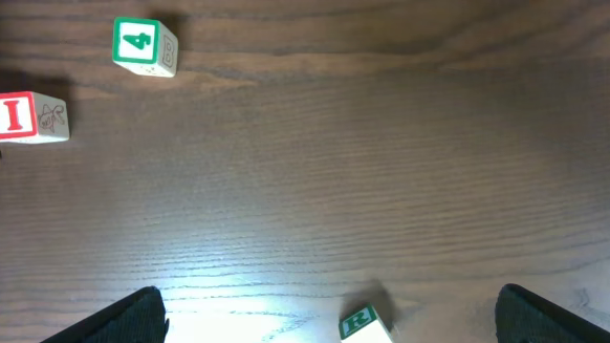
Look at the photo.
Measured along the approach axis, the fingertips are short of the butterfly block @ (x=28, y=113) by 15 centimetres.
Pointing the TCP at the butterfly block @ (x=28, y=113) means moving it in the image up.
The off-center distance of the butterfly block @ (x=28, y=113) from the gripper centerline is 20 centimetres to the left.
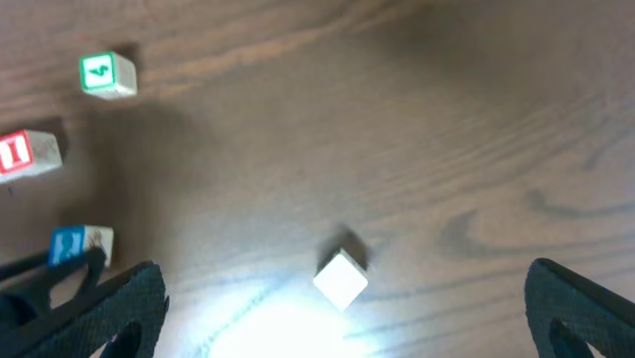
Measured along the approach axis, the fingertips are short of the block @ (x=107, y=72) by 23 centimetres.
The off-center distance of the block @ (x=107, y=72) from the gripper centerline is 19 centimetres to the left.
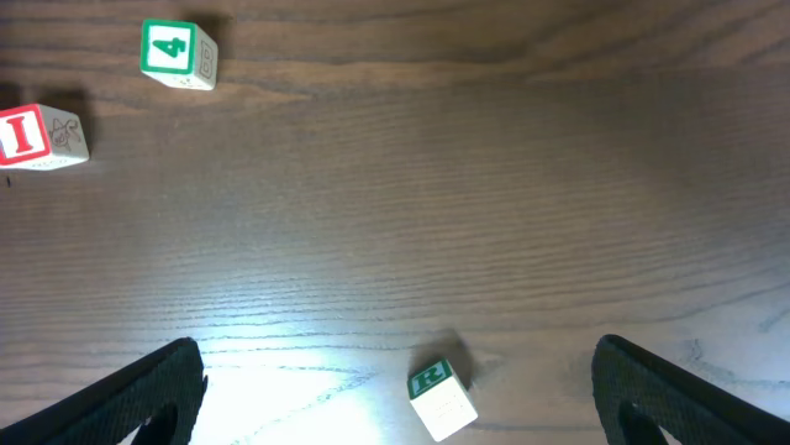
Measured along the approach axis, the fingertips are short of the butterfly block @ (x=42, y=136) by 15 centimetres.
The off-center distance of the butterfly block @ (x=42, y=136) from the gripper centerline is 19 centimetres to the left.
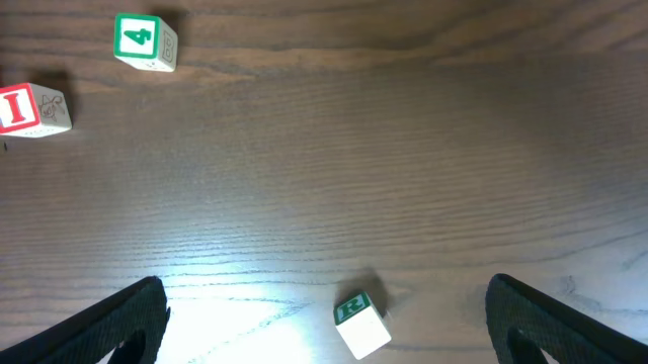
Measured along the approach axis, the fingertips are short of the butterfly block @ (x=34, y=114) by 14 centimetres.
The off-center distance of the butterfly block @ (x=34, y=114) from the gripper centerline is 19 centimetres to the left.
